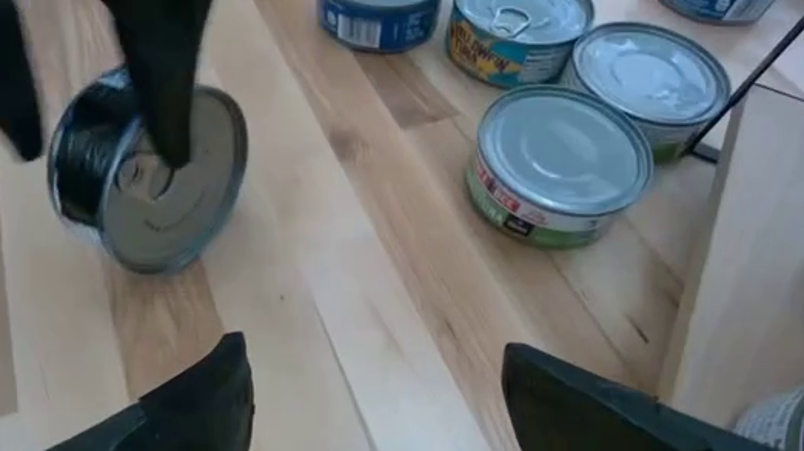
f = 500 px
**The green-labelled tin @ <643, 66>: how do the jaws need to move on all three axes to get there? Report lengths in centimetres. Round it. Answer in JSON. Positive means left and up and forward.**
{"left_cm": -16, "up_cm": 7, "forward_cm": 21}

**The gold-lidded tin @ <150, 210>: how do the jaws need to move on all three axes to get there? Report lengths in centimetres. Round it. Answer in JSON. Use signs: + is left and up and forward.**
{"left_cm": 9, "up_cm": 1, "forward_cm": 10}

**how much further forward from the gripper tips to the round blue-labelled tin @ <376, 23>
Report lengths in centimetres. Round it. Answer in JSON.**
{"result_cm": 25}

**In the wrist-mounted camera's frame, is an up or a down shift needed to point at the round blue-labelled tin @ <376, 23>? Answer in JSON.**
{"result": "up"}

